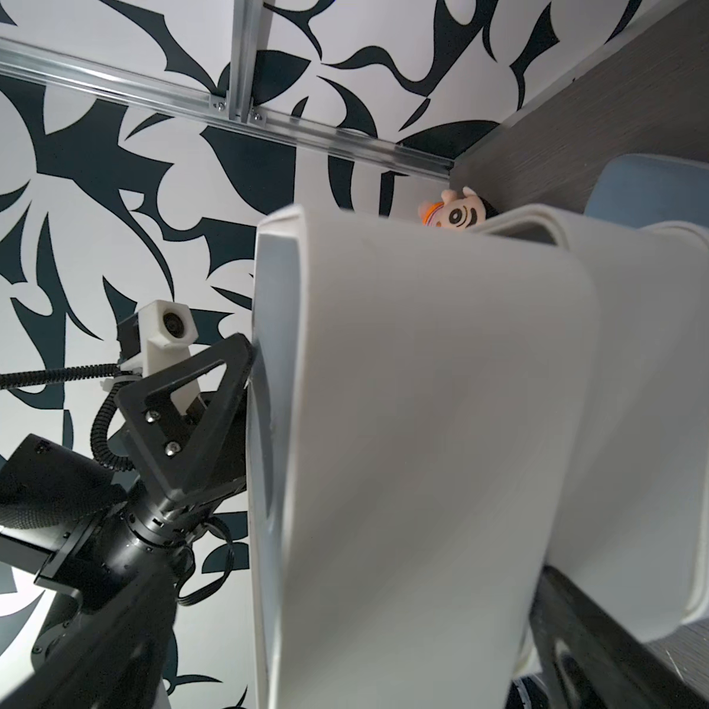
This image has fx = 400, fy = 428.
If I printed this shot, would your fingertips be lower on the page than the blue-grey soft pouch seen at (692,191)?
Yes.
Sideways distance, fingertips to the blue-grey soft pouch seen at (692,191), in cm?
For the fingers to line up with the blue-grey soft pouch seen at (692,191), the hand should shift 28.0 cm to the right.
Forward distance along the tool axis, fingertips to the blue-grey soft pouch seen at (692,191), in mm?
Along the tool axis, the blue-grey soft pouch seen at (692,191) sits beyond the tool tip by 295 mm.
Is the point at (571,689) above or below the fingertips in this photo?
In the photo, the point at (571,689) is below the fingertips.
